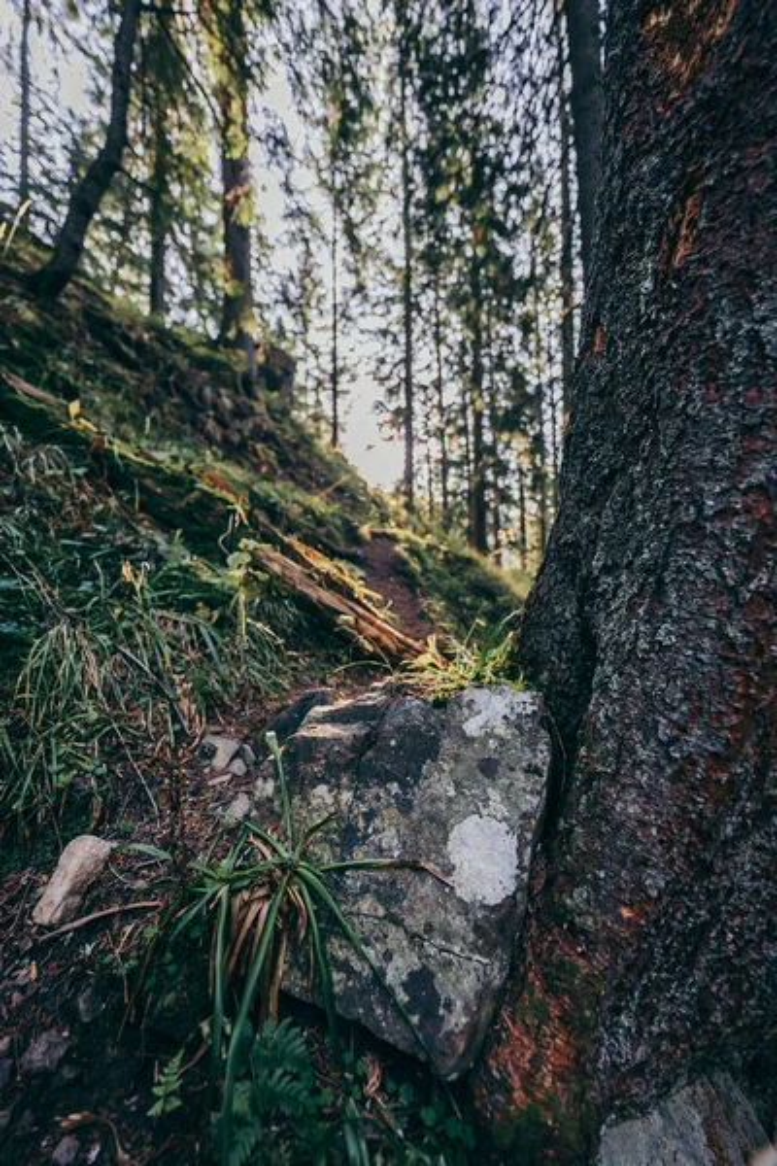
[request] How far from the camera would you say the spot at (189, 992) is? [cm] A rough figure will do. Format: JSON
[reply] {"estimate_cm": 59}
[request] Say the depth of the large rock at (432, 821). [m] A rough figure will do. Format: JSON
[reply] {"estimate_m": 0.69}
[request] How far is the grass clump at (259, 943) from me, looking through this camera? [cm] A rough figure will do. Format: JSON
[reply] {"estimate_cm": 58}
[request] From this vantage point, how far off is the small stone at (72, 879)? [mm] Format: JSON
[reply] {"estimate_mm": 700}
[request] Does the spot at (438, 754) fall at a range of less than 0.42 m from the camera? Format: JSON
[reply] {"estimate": false}
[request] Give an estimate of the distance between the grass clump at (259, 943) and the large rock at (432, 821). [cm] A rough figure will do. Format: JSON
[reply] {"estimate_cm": 23}
